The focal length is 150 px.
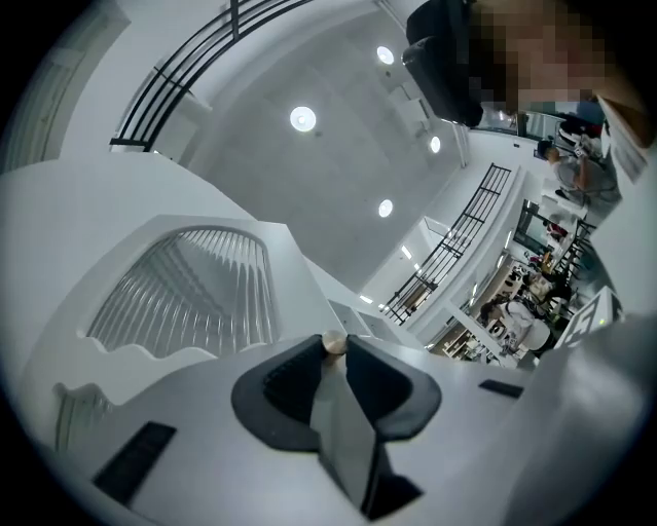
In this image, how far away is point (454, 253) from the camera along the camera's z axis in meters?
4.131

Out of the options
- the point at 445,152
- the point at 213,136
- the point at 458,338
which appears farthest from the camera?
the point at 458,338

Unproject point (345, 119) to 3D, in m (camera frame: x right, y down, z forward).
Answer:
(0.468, -3.979, 3.373)

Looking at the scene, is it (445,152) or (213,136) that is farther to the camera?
(445,152)

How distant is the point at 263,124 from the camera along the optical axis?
114.23 inches

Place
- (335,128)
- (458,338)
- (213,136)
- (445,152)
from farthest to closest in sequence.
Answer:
(458,338), (445,152), (335,128), (213,136)

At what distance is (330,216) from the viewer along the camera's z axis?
4.924 m

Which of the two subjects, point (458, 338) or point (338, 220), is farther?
point (458, 338)

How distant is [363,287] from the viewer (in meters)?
6.623

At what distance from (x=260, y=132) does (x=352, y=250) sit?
4730 millimetres

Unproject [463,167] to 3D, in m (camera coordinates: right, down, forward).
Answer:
(5.209, -3.694, 4.289)

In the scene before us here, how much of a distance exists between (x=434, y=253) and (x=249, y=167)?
6.079m

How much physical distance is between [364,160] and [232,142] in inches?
145.95

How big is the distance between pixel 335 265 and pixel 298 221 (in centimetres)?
224.5

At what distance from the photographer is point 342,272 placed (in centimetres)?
622.4

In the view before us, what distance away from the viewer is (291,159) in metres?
3.649

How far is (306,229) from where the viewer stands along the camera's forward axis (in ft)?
16.181

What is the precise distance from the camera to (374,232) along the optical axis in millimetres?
5675

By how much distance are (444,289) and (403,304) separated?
148.0 cm

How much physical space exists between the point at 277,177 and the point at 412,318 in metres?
5.447

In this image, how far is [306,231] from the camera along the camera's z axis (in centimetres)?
497.6

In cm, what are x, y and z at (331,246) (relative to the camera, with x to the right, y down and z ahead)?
(11.0, -60.7, 551.2)

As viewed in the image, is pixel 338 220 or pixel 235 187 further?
pixel 338 220
